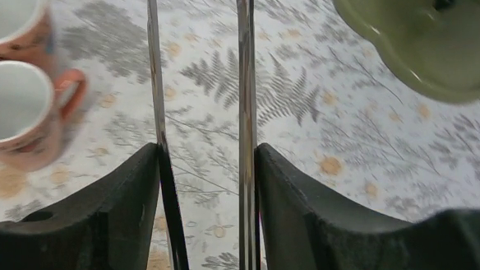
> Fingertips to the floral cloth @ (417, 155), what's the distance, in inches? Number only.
12.7
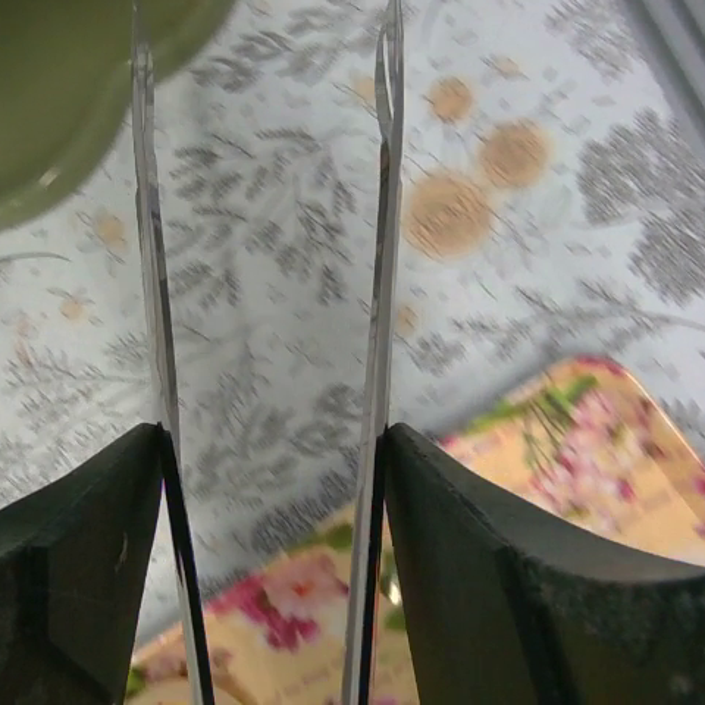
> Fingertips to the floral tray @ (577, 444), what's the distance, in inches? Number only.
7.0
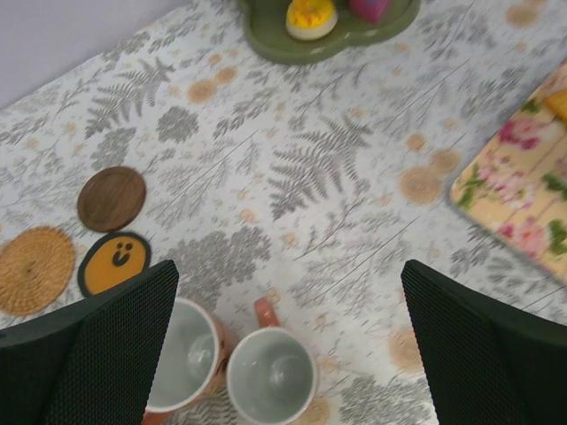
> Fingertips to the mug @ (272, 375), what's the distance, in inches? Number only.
9.4
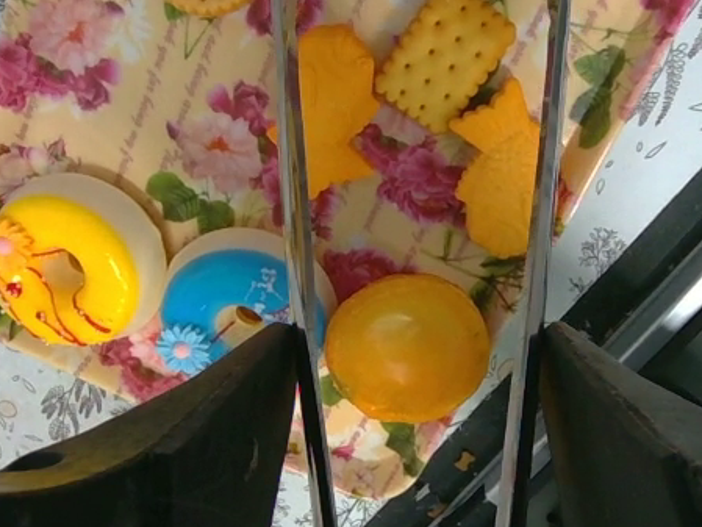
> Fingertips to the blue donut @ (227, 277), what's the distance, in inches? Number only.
4.7
